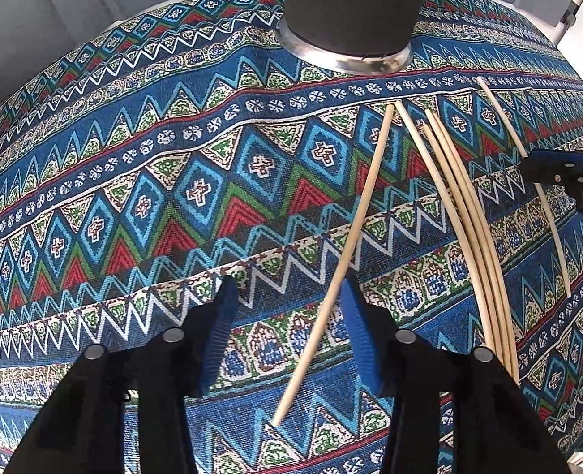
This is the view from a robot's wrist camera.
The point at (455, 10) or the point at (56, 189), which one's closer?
the point at (56, 189)
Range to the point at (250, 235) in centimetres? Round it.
14 centimeters
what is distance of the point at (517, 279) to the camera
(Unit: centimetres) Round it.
13 centimeters
